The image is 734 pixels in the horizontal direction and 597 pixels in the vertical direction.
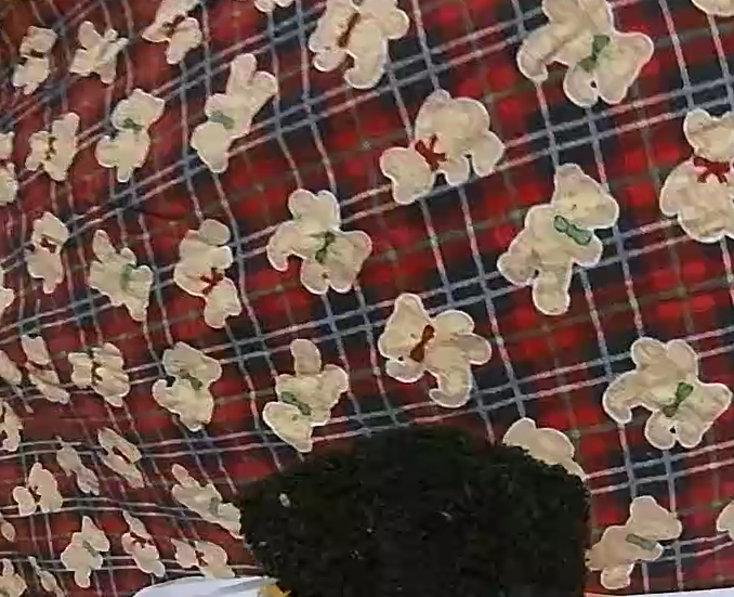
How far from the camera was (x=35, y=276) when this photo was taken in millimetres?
582

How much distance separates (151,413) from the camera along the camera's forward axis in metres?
0.540

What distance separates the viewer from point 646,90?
34.1 cm

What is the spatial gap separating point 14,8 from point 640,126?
59.7 cm

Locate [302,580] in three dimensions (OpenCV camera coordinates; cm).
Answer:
(-1.2, 5.1, 11.4)

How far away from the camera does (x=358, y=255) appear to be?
429mm

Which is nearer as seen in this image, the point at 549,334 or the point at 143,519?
the point at 549,334

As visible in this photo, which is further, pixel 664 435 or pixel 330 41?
pixel 330 41

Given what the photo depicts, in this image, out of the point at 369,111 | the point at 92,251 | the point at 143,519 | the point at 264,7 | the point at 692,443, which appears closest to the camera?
the point at 692,443

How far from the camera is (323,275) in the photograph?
1.453ft

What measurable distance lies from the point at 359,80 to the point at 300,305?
0.155 meters

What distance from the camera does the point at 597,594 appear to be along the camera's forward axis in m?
0.415

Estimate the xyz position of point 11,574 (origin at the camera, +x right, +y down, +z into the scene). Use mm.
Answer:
(-476, 336, 730)

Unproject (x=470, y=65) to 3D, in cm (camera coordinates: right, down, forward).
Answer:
(5.9, -14.1, 38.0)

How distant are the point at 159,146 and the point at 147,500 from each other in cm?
32.8

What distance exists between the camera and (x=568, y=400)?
15.38 inches

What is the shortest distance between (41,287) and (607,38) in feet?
1.691

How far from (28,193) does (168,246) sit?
19.6cm

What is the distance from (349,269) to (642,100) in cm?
21.1

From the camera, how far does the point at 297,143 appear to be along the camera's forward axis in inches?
17.08

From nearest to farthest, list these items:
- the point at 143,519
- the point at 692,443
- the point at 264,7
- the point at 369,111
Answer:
the point at 692,443
the point at 369,111
the point at 264,7
the point at 143,519

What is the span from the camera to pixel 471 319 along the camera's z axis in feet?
1.327

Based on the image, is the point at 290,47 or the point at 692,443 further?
the point at 290,47
